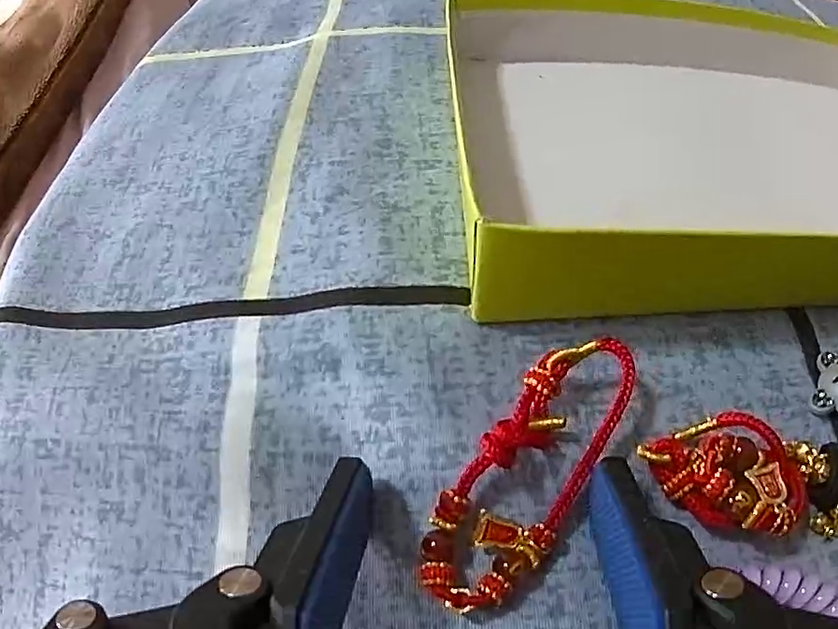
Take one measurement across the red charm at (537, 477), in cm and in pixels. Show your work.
Actual size ≈ 2.5 cm
Edge pixels: (481, 437), (574, 503)
Size in the image = √((574 - 481)² + (503 - 437)²) = 114 px
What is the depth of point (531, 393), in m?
0.132
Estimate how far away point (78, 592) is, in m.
0.097
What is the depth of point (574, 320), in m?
0.149
